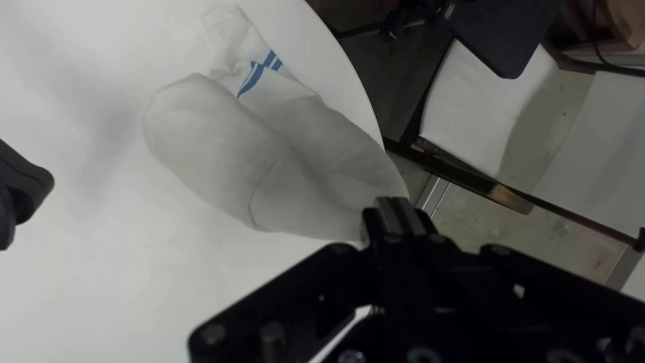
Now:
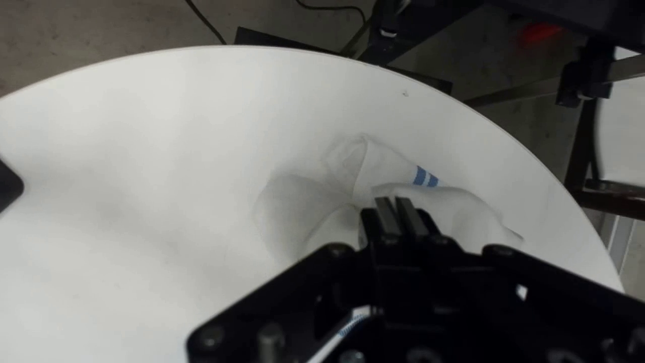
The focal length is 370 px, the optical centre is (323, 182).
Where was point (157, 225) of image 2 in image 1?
[36, 21]
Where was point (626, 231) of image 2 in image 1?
[440, 192]
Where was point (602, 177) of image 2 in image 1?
[420, 134]
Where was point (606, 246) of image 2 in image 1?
[423, 201]
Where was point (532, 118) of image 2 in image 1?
[398, 86]
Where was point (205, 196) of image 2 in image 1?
[87, 11]
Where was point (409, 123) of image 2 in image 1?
[272, 13]
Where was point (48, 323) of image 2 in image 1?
out of view
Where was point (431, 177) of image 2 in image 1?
[277, 61]
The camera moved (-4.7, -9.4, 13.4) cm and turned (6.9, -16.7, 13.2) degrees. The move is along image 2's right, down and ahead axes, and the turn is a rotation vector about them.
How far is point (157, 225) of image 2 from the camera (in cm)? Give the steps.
In image 1: (36, 21)
Lens distortion: small
Corrected for the turn = (36, 21) rotated by (-6.9, 16.7, -13.2) degrees = (168, 137)
Parallax in y = 137 - 225 = -88 px
Pixels from centre = 137 - 182 = -45 px
Depth = (focal length * move down - pixels from centre * move ahead) / parallax = (370 * (-9.4) - (-45) * 13.4) / (-88) = (-3478 - (-603)) / (-88) = -2875 / (-88) = 32.7 cm
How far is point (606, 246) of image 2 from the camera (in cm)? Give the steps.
In image 1: (423, 201)
Lens distortion: small
Corrected for the turn = (423, 201) rotated by (-6.9, 16.7, -13.2) degrees = (561, 211)
Parallax in x = 561 - 606 = -45 px
Pixels from centre = 561 - 323 = 238 px
Depth = (focal length * move right - pixels from centre * move ahead) / parallax = (370 * (-4.7) - 238 * 13.4) / (-45) = (-1739 - 3189.2) / (-45) = -4928.2 / (-45) = 109.5 cm
